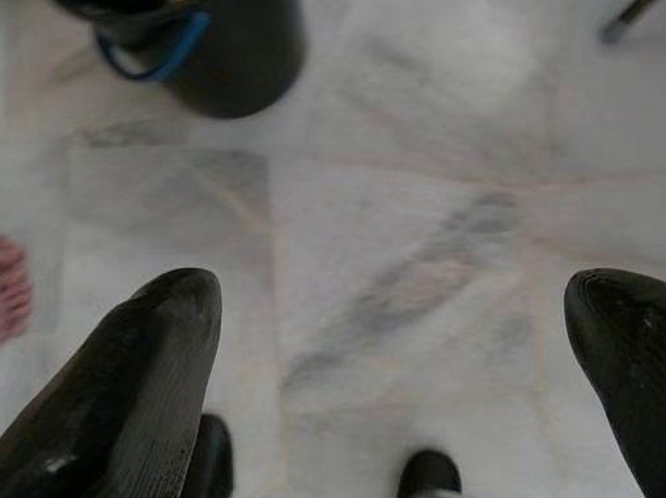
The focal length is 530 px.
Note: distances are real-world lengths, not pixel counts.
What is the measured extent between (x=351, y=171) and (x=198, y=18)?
28.6 cm

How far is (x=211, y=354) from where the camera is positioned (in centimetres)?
9.9

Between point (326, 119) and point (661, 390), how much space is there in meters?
0.701

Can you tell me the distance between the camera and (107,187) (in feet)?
2.673

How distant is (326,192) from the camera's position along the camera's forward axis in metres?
0.726

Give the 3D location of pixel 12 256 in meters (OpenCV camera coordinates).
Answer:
(-0.487, 0.012, 0.792)

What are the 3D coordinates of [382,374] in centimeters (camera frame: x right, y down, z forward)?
(6.1, 15.8, 67.3)

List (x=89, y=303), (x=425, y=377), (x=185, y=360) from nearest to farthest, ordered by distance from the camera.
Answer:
(x=185, y=360), (x=425, y=377), (x=89, y=303)

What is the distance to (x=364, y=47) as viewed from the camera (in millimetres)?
744

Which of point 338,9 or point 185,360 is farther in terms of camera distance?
point 338,9

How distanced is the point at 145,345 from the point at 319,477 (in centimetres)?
65.6

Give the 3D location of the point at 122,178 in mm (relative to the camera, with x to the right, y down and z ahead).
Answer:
(-327, -109, 814)

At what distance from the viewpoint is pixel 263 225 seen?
2.420 feet

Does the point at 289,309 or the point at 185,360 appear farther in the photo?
the point at 289,309

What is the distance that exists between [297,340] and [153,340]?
2.095 feet

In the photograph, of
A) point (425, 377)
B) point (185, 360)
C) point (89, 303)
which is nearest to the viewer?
point (185, 360)

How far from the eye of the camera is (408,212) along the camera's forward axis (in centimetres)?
69.9

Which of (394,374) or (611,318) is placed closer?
(611,318)

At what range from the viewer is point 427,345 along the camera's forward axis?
26.37 inches

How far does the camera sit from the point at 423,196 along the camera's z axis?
0.698 metres

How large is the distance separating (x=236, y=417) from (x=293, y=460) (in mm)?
92

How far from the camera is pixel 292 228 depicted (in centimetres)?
72.8

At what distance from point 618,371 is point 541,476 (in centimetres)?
62.1
